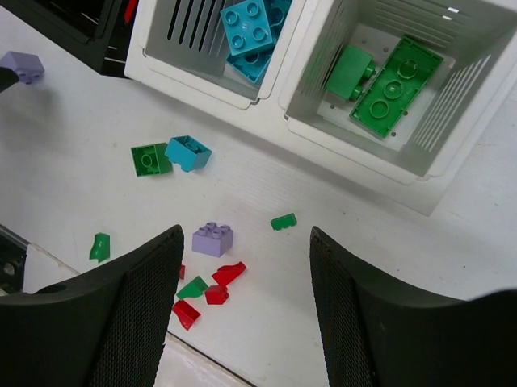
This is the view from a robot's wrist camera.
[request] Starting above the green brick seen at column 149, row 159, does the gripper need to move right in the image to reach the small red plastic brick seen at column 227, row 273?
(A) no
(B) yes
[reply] (B) yes
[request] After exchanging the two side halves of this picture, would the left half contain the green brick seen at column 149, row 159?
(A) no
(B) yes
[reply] (A) no
